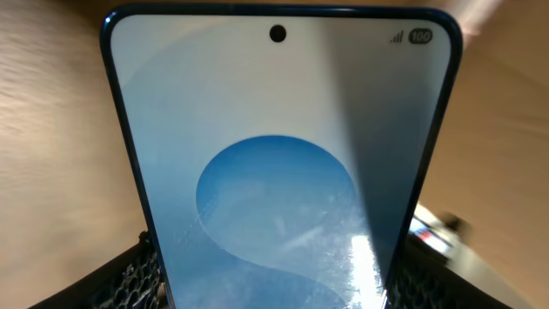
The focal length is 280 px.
- Camera-to-spot at pixel (x=327, y=262) range?
(A) 8.7 centimetres (B) 5.2 centimetres (C) 3.1 centimetres (D) 1.8 centimetres
- (A)
- What's the z-distance of the spot at pixel (x=324, y=288) from the camera?
(A) 4.6 centimetres (B) 9.2 centimetres
- (B)
- Is the spot at pixel (x=75, y=151) in excess of 31 centimetres from the lens?
(A) Yes (B) No
- (B)
- Okay, the spot at pixel (x=23, y=208) versus the spot at pixel (x=390, y=56): which one's closer to the camera?
(A) the spot at pixel (x=23, y=208) (B) the spot at pixel (x=390, y=56)
- (B)
- Give an estimate of the distance between the spot at pixel (x=324, y=288) and the spot at pixel (x=327, y=262).
- 1.1 centimetres
- Measure how far the spot at pixel (x=291, y=186) and the spot at pixel (x=112, y=199) are from each other.
(A) 14.9 centimetres (B) 63.7 centimetres (C) 30.8 centimetres (D) 131.5 centimetres
- (A)
- Is the spot at pixel (x=291, y=186) or the spot at pixel (x=112, y=199) the nearer one?
(A) the spot at pixel (x=291, y=186) (B) the spot at pixel (x=112, y=199)
- (A)
